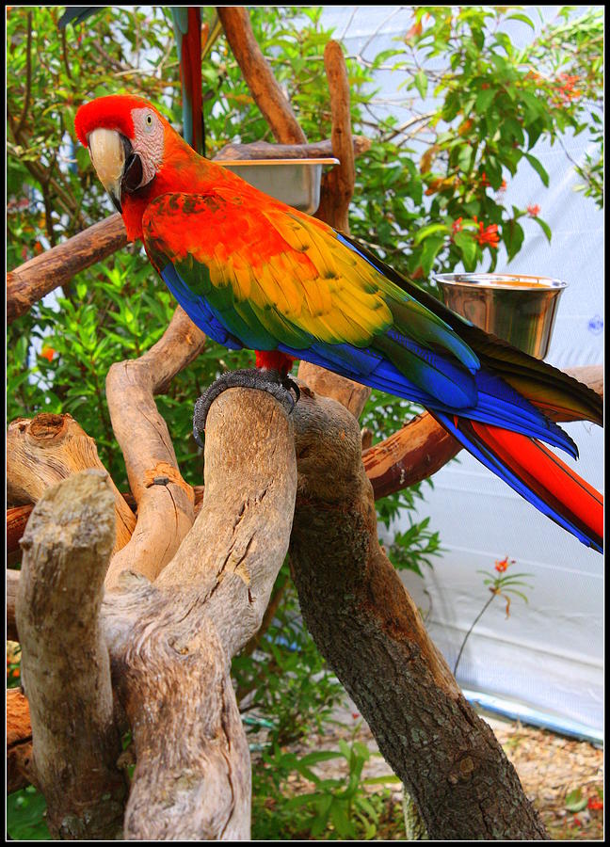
The z-distance from the camera to the stainless steel bowl seen at (506,306) is 127 cm.
Relative to the camera, the spot at (332,424) is deeper than the spot at (66,684) by 37 cm.
From the lens, the spot at (491,419) is about 102 cm away.
Measured in 3D, the distance from the spot at (66,684) to the stainless steel bowl seen at (506,306) is 71 cm.
The photo places the spot at (302,696) at a depth of 172 cm.
